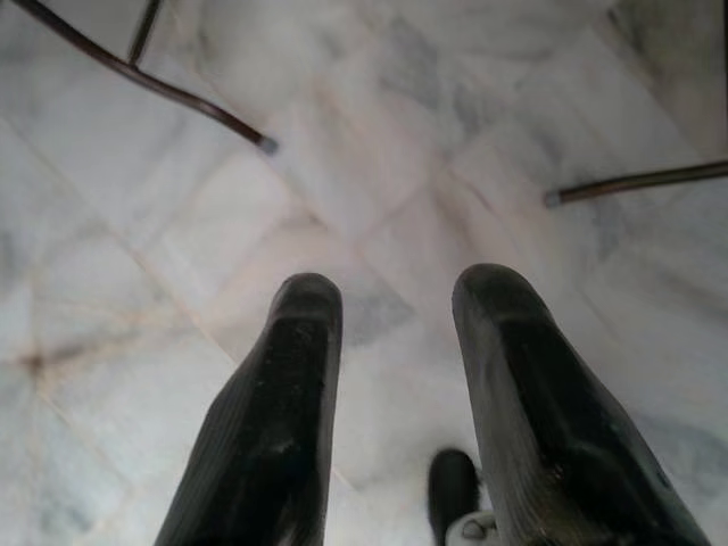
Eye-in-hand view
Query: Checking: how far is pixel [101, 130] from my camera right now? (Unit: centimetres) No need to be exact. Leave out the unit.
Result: 82
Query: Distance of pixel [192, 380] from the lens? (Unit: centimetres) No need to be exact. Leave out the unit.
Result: 69
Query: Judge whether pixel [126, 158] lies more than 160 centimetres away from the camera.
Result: no
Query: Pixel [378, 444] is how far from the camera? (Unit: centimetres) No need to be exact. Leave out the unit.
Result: 65
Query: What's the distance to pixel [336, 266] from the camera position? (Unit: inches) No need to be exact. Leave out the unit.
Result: 28
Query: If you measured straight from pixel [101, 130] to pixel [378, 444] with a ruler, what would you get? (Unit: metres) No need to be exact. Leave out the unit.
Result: 0.72
